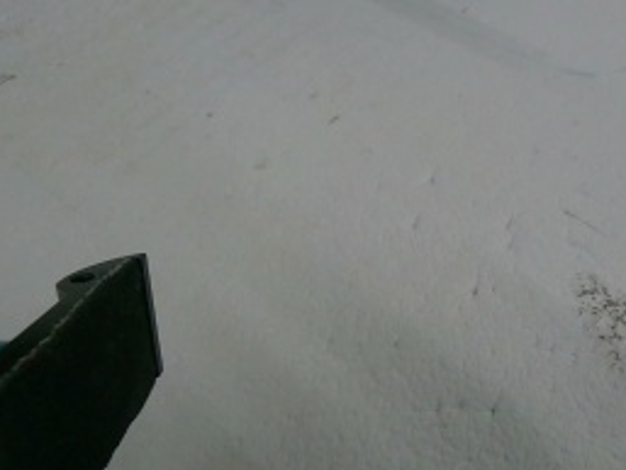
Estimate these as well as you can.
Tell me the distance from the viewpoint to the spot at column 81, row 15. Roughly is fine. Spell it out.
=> twenty-three centimetres
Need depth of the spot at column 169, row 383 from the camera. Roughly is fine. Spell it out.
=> thirteen centimetres
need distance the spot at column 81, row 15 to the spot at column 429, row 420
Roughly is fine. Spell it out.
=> twenty-two centimetres
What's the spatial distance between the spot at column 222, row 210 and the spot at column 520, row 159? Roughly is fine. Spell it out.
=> ten centimetres
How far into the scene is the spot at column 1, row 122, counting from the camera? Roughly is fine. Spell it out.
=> twenty centimetres
